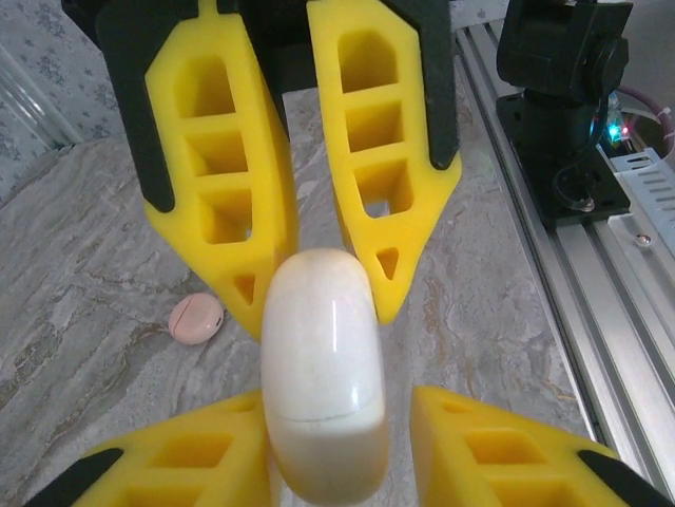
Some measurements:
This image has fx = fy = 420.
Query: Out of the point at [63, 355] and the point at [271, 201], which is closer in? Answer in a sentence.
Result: Comparing the point at [63, 355] with the point at [271, 201], the nearer to the camera is the point at [271, 201].
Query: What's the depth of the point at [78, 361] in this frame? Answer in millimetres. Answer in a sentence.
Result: From the viewpoint of this photo, the point at [78, 361] is 393 mm away.
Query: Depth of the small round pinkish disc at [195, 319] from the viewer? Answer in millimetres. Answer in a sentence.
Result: The distance from the camera to the small round pinkish disc at [195, 319] is 365 mm.
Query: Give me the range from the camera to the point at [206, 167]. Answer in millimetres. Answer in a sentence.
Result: Seen from the camera, the point at [206, 167] lies at a depth of 86 mm.
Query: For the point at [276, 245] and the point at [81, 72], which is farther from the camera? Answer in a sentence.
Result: In this photo, of the point at [276, 245] and the point at [81, 72], the more distant one is the point at [81, 72].
